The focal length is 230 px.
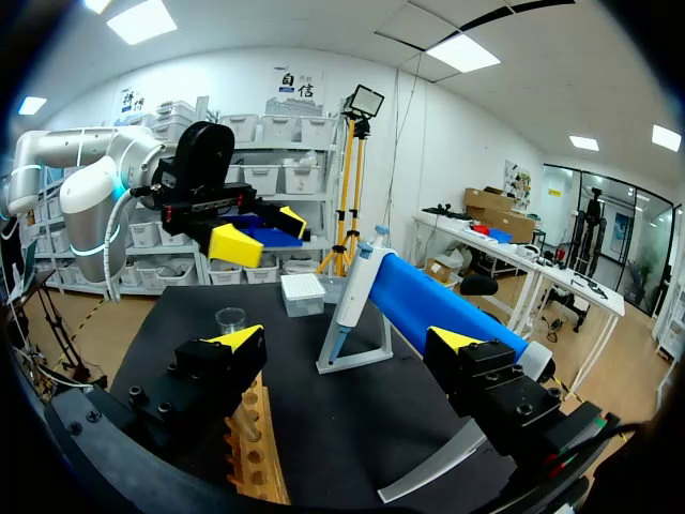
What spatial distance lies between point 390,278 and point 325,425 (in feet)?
0.87

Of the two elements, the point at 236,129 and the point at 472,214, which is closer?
the point at 236,129

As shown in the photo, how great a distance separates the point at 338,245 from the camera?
1.86m

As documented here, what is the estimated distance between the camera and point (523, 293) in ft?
4.11

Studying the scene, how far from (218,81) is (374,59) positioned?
1.77 metres

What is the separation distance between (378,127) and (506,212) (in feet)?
6.81

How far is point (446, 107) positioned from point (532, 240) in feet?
8.59

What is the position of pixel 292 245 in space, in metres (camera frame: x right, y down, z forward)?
(-0.445, -0.039, 1.812)

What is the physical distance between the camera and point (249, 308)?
58.3 centimetres

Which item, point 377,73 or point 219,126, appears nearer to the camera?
point 219,126

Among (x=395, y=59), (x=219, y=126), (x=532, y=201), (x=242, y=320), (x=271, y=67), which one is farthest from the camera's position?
(x=532, y=201)

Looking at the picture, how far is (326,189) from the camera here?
2.18 meters

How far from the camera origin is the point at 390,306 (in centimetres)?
26.1

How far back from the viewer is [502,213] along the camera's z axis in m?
2.46

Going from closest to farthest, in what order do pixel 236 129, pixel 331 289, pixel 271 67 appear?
pixel 331 289, pixel 236 129, pixel 271 67

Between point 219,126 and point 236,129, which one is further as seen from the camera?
point 236,129

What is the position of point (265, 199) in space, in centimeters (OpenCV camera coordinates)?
(-63.1, -39.5, 164.8)

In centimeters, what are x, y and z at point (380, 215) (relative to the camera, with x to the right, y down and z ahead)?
(39.5, -41.3, 264.6)

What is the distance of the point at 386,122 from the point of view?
230.8 centimetres

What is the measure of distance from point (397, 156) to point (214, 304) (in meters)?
2.50

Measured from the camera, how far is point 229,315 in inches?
16.75

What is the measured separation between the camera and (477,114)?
265.2 cm

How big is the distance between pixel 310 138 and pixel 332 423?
1.83m
